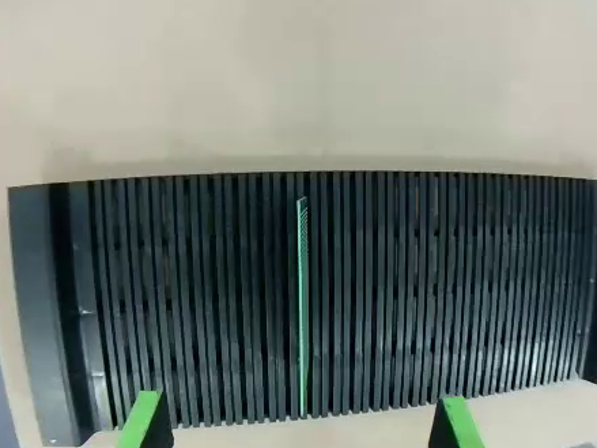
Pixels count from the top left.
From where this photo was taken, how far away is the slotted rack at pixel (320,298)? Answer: 33.1 cm.
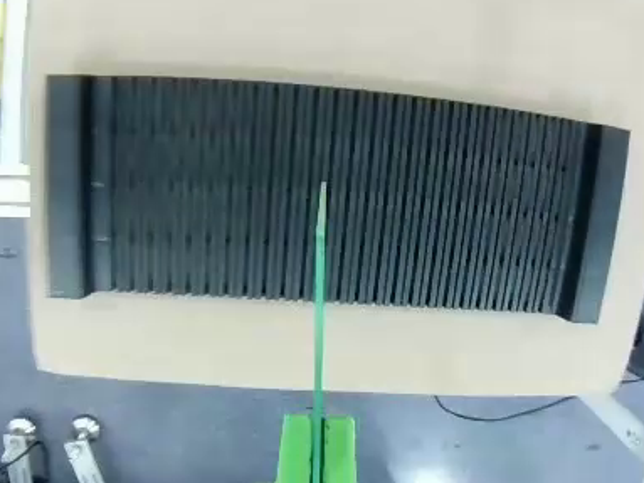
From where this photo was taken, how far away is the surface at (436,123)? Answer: 48.1 cm.
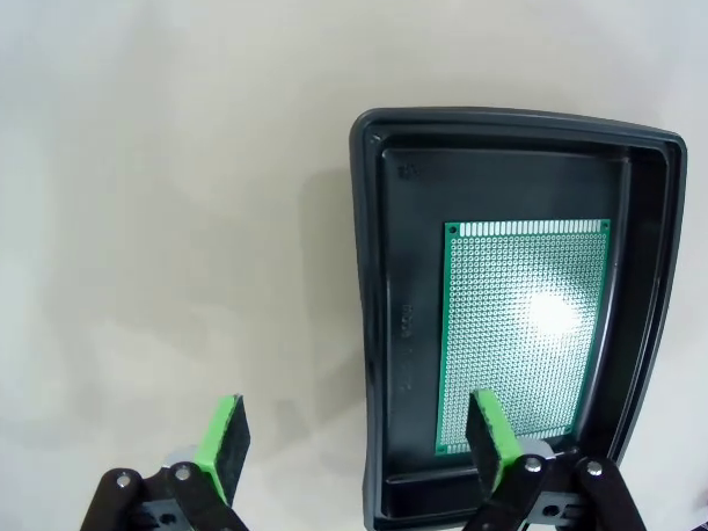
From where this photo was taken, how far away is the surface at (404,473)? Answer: 20.0 cm.
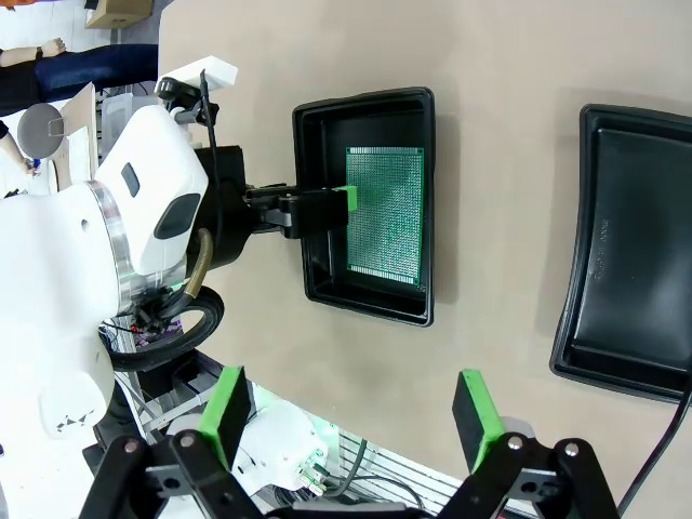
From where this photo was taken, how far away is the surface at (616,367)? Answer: 23.0 cm.
